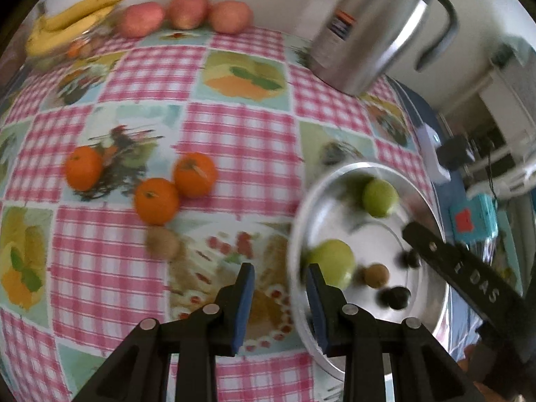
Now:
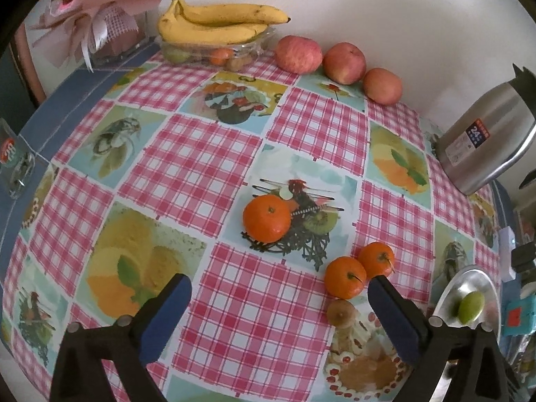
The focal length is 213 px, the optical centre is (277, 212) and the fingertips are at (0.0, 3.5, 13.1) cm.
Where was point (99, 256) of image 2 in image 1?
[2, 256]
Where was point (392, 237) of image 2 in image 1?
[228, 147]
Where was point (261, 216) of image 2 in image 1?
[70, 167]
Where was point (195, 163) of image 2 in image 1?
[46, 148]
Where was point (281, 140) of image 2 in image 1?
[109, 98]
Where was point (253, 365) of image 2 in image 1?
[101, 317]
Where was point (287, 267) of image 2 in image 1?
[108, 209]
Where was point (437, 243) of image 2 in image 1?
[306, 145]
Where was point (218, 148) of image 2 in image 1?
[61, 128]
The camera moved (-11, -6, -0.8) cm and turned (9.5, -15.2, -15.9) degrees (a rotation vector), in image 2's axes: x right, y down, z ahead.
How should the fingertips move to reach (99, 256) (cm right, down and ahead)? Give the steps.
In image 1: (2, 256)
Lens distortion: too large to triangulate
Depth ≈ 15.1 cm
Right of the camera ≈ -17.5 cm
Down from the camera ≈ 4.3 cm
From the fingertips = (right, down, depth) - fingertips = (-17.5, 4.3, 15.1) - (0.0, 3.5, 13.1) = (-17.5, 0.8, 2.0) cm
If I closed now, would that point be between the fingertips? no
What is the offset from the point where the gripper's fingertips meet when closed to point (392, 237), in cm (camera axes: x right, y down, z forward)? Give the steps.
In image 1: (228, 147)
Lens distortion: too large to triangulate
Depth ≈ 21.4 cm
Right of the camera ≈ 12.8 cm
Down from the camera ≈ 2.7 cm
From the fingertips = (right, down, depth) - fingertips = (12.8, 2.7, 21.4) - (0.0, 3.5, 13.1) = (12.8, -0.8, 8.3) cm
If I closed now, would that point be between the fingertips? no
